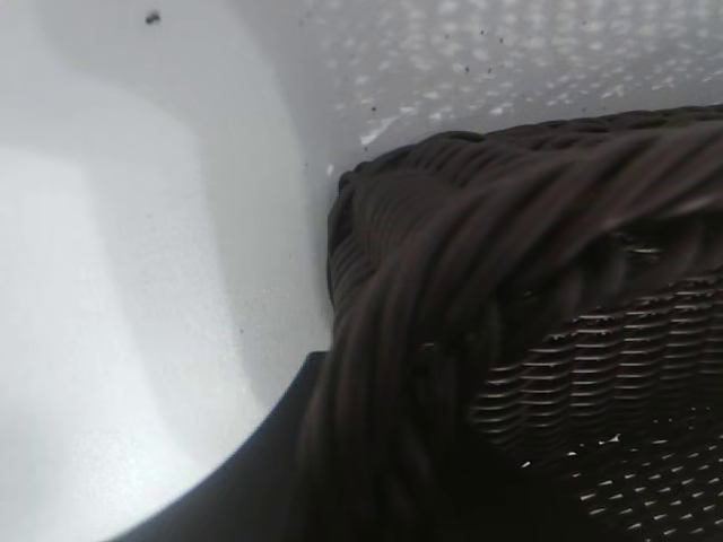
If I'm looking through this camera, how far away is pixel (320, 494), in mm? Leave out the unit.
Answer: 69
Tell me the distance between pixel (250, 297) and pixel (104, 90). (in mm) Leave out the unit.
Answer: 66
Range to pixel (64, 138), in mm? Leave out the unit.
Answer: 139
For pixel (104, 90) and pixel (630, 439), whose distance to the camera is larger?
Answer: pixel (630, 439)
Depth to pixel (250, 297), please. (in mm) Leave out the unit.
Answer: 169
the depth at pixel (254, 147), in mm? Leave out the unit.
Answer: 152
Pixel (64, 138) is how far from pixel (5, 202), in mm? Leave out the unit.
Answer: 21
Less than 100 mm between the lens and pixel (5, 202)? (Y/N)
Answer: N
